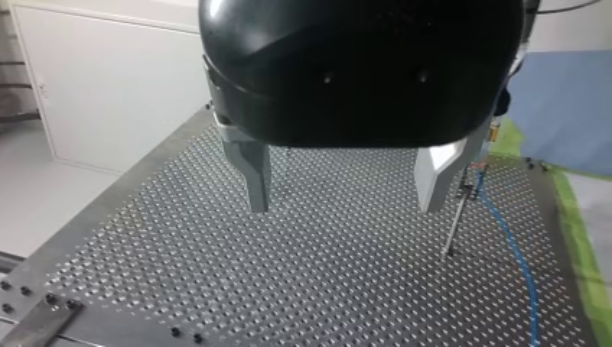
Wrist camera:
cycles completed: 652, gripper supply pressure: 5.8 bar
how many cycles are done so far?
652 cycles
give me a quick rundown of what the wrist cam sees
A black gripper body with two light grey fingers hangs open at the top of the view. Below it is a metal table covered in a regular pattern of small holes, with a thin rod and a blue hose on the right. There's a white panel at the left and blue and green material along the right edge.
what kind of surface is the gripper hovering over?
It's over a grey metal tabletop with a dense grid of small holes.
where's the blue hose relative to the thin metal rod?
The blue hose runs down just to the right of the thin metal rod.
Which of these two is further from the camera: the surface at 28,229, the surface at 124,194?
The surface at 28,229.
